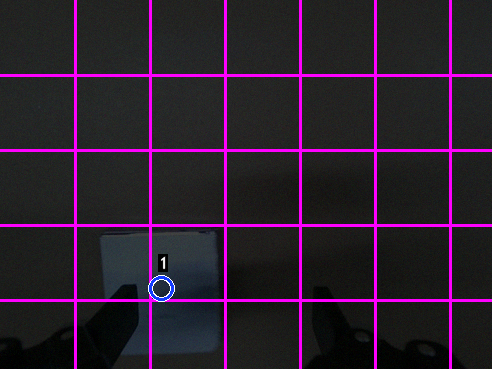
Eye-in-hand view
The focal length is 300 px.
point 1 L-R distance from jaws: Left 4.4 cm
